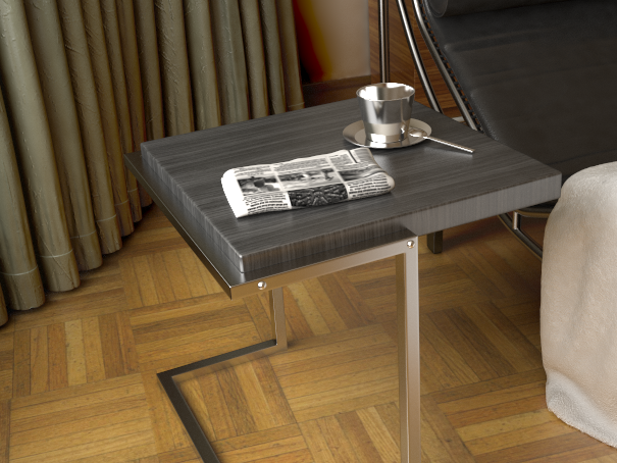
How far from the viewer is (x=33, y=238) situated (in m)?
2.09

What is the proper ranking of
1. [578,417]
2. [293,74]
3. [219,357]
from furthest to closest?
[293,74]
[219,357]
[578,417]

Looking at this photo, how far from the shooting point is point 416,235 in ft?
4.11

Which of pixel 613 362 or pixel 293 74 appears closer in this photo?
pixel 613 362

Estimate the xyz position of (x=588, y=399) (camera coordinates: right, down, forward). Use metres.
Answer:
(0.49, 0.29, 1.64)

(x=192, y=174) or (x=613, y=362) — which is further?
(x=613, y=362)

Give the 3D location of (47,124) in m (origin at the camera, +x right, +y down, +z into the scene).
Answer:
(-0.59, -0.24, 1.98)

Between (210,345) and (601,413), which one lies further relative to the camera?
(210,345)

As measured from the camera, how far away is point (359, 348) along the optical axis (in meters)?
1.89

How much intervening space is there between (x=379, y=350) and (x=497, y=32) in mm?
779

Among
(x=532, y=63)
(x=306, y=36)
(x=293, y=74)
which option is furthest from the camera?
(x=306, y=36)

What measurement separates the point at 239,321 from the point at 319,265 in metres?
0.84

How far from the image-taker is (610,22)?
2121mm

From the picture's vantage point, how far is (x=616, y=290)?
1480 millimetres

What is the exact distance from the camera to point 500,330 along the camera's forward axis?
6.32ft

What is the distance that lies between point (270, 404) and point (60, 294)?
2.29 ft

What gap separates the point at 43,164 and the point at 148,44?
1.93 feet

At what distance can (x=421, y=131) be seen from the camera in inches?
58.7

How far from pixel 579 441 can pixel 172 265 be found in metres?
1.08

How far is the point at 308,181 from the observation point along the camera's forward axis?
4.37ft

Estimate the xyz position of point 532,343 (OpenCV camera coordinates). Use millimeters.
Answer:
(455, 225, 1879)

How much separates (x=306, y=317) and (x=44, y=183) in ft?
2.18

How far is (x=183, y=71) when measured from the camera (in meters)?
2.56
